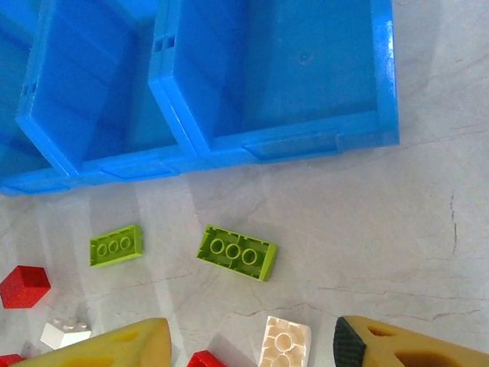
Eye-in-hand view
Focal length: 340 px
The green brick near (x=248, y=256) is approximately three centimetres in width.
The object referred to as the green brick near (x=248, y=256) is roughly seven centimetres long.
